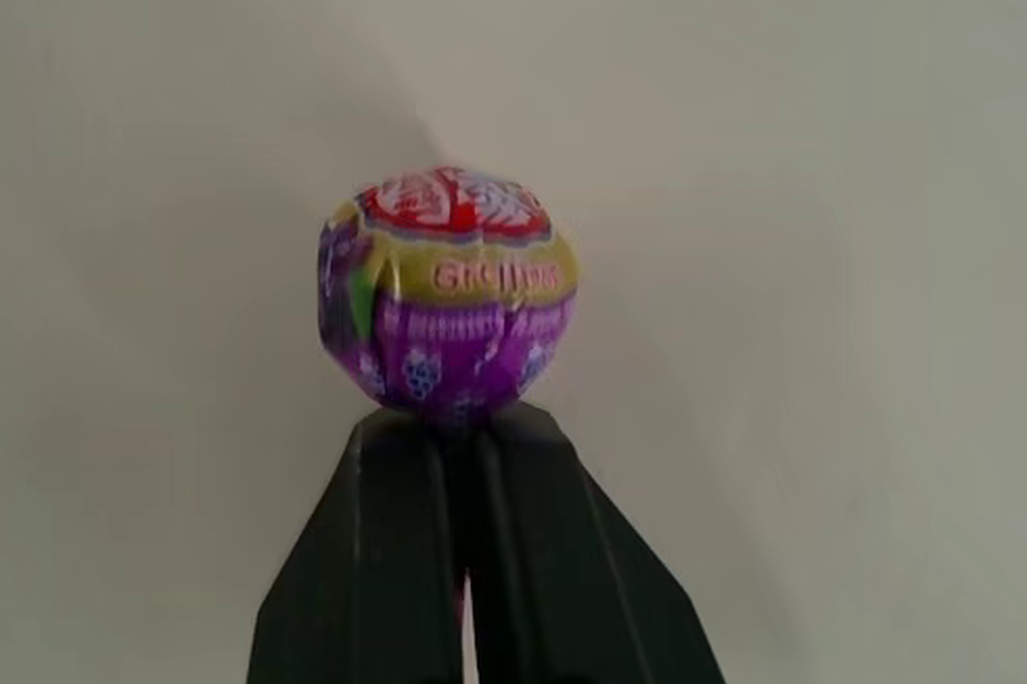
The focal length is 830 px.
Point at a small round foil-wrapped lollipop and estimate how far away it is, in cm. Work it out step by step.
Pixel: (446, 266)
Edge pixels: (320, 251), (562, 331)
Span in pixels = √((562 − 320)² + (331 − 251)²) = 255 px
Real span ≈ 2.7 cm
Depth = focal length × real span / span in pixels = 830 × 2.7 / 255 = 8.8 cm
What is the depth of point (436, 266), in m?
0.08
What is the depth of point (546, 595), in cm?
6.4
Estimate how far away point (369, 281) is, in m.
0.08
